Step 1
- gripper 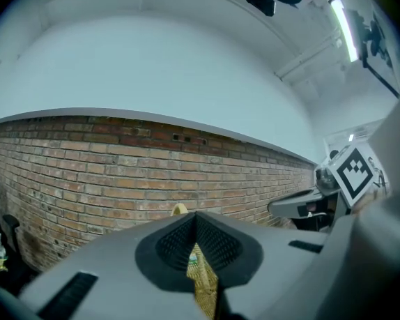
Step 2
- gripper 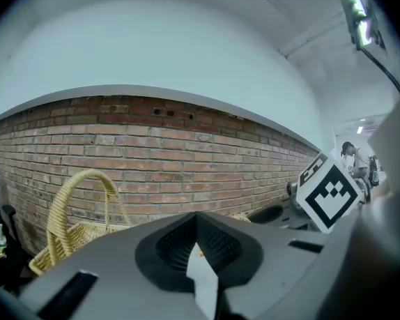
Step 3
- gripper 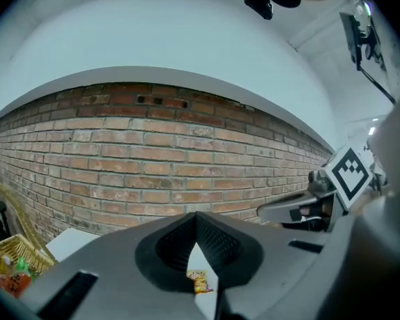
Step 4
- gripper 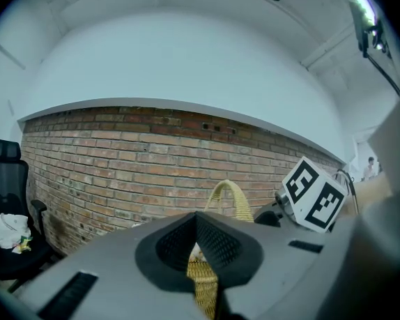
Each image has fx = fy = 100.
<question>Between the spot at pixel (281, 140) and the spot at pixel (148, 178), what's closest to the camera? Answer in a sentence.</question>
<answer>Weighing the spot at pixel (281, 140) against the spot at pixel (148, 178) for camera distance, the nearer is the spot at pixel (148, 178).</answer>
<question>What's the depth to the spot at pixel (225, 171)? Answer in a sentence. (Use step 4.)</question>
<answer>From where the picture was taken, the spot at pixel (225, 171) is about 64.1 cm away.</answer>
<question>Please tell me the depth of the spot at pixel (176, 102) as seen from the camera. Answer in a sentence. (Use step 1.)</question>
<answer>The scene depth at the spot at pixel (176, 102) is 50.6 cm.</answer>
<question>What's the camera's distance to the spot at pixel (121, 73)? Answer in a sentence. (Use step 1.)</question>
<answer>In camera coordinates, the spot at pixel (121, 73) has a depth of 39.4 cm.</answer>
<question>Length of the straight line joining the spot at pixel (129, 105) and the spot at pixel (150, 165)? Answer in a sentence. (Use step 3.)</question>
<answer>The 3D distance between the spot at pixel (129, 105) and the spot at pixel (150, 165) comes to 27.5 cm.</answer>
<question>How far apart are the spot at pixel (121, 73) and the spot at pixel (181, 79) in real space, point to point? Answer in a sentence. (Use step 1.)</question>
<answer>The Euclidean distance from the spot at pixel (121, 73) to the spot at pixel (181, 79) measures 35.3 cm.</answer>
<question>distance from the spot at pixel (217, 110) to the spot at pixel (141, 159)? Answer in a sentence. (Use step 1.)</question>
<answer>The distance separating the spot at pixel (217, 110) and the spot at pixel (141, 159) is roughly 52.8 cm.</answer>
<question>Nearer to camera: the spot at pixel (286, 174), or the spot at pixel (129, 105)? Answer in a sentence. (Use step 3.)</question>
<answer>Of the spot at pixel (286, 174) and the spot at pixel (129, 105), the lower depth value goes to the spot at pixel (129, 105).</answer>
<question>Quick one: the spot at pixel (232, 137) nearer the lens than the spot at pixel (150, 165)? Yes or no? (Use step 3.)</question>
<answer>No</answer>
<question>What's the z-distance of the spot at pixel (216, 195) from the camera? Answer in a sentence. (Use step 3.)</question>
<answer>From where the picture was taken, the spot at pixel (216, 195) is about 47.3 cm away.</answer>
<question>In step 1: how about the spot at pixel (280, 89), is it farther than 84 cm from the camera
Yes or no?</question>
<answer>Yes</answer>
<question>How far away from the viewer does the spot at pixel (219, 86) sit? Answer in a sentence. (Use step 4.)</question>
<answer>By my estimate, the spot at pixel (219, 86) is 51.9 cm from the camera.</answer>
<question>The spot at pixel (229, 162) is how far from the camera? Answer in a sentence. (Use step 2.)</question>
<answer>The depth of the spot at pixel (229, 162) is 67.7 cm.</answer>
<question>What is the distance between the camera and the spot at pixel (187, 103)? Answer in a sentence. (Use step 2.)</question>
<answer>From the lens, the spot at pixel (187, 103) is about 57.7 cm away.</answer>
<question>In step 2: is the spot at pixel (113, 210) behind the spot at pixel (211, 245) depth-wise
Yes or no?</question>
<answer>Yes</answer>
